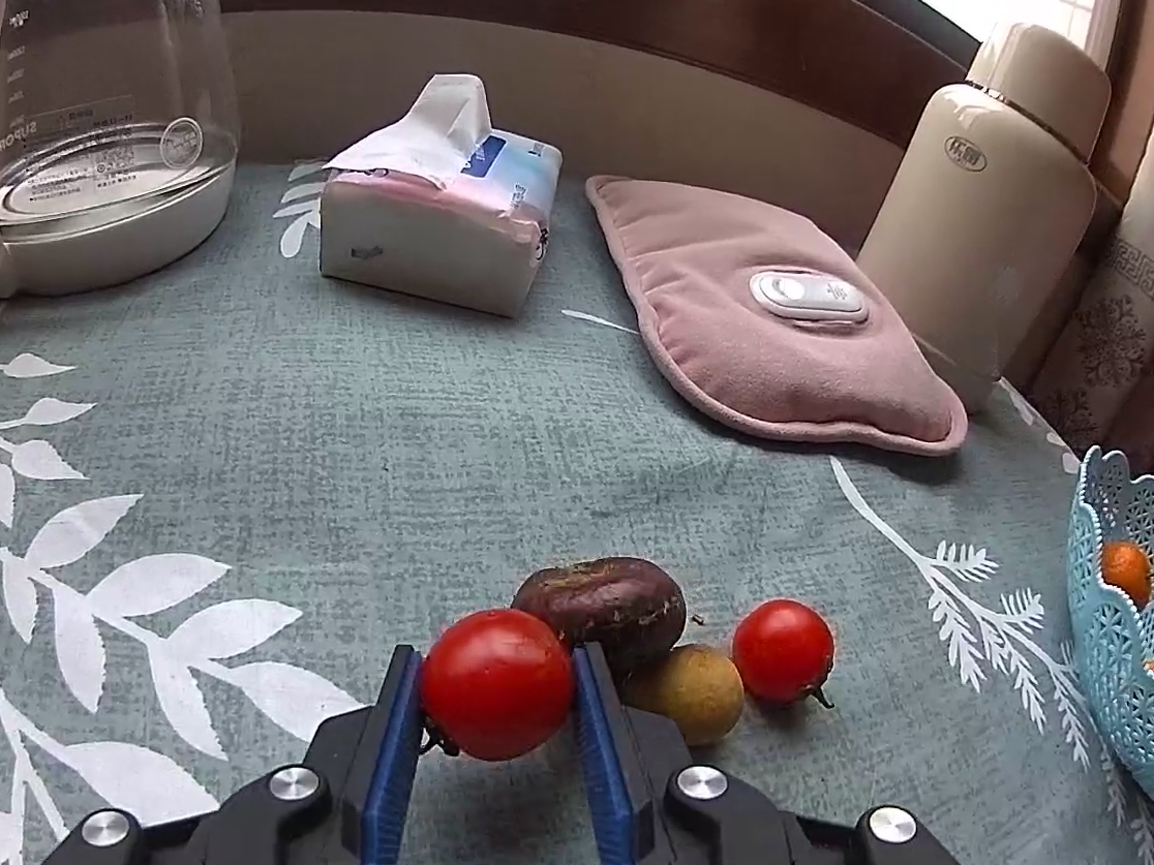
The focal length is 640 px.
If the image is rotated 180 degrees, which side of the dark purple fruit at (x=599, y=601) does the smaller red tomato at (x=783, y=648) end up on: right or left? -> left
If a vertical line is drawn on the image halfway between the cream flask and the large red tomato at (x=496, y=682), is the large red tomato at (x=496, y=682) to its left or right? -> left
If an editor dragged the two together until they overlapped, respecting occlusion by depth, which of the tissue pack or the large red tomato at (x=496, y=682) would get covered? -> the tissue pack
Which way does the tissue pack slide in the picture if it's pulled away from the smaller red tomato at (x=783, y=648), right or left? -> left
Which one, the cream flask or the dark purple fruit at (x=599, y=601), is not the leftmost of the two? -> the cream flask
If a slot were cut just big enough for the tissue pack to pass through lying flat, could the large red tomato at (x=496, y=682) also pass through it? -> yes
